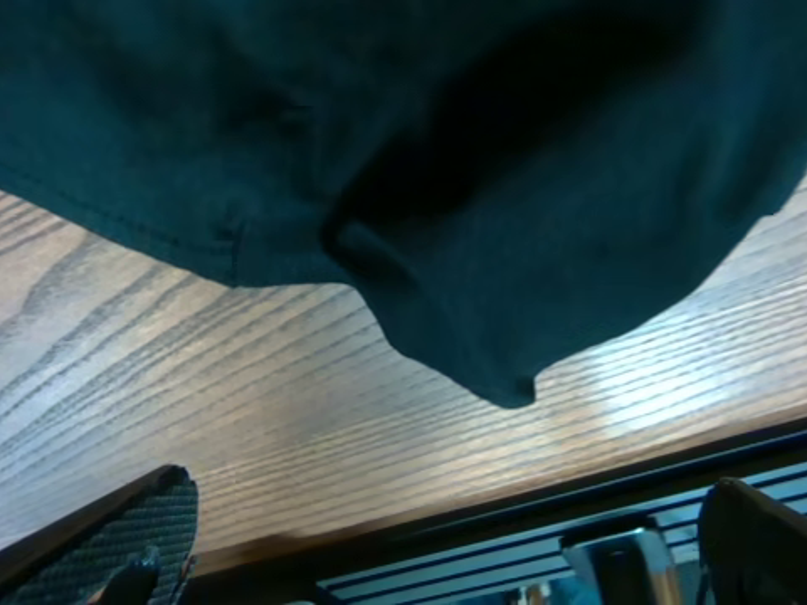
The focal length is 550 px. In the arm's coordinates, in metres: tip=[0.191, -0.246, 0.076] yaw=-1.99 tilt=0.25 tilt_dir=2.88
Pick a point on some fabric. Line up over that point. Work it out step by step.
Fabric: at (508, 160)
Spot straight below the gripper: (440, 276)
Error right in the image ~ 0.017 m
Error up in the image ~ 0.029 m
Image right, in the arm's axes = (cos(yaw), sin(yaw)) = (cos(-1.99), sin(-1.99)) = (-0.407, -0.913)
Image up, in the arm's axes = (-sin(yaw), cos(yaw)) = (0.913, -0.407)
Move = error right * image right + error up * image up = 0.017 * (-0.407, -0.913) + 0.029 * (0.913, -0.407) = (0.020, -0.027) m
Goal = tip + move = (0.191, -0.246) + (0.020, -0.027) = (0.211, -0.273) m
Distance to move = sqrt(0.020**2 + (-0.027)**2) = 0.034 m
Lined up to begin with (within 0.02 m)? 0.034 >= 0.02, so no
